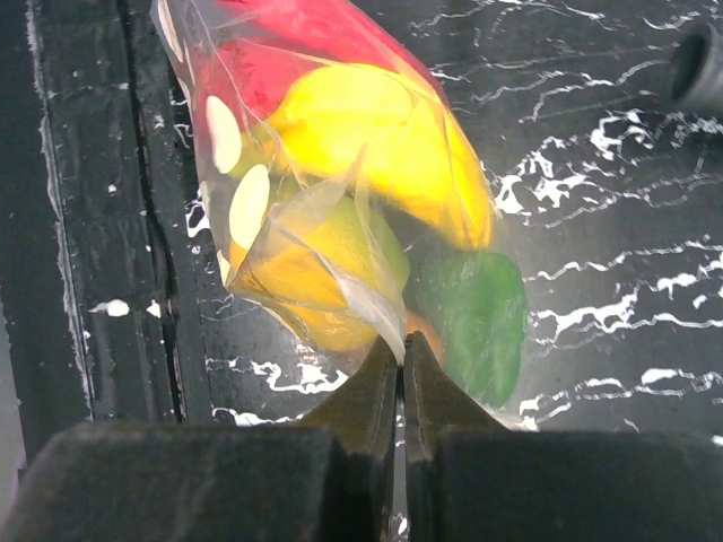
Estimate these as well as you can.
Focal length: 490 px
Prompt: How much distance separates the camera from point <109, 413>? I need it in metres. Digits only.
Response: 0.393

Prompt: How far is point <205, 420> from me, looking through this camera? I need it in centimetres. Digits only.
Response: 38.7

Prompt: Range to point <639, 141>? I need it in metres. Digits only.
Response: 0.345

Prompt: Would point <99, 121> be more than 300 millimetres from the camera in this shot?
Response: yes

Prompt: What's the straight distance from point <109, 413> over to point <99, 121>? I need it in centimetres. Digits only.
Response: 22.3

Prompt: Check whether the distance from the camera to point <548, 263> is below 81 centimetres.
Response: yes

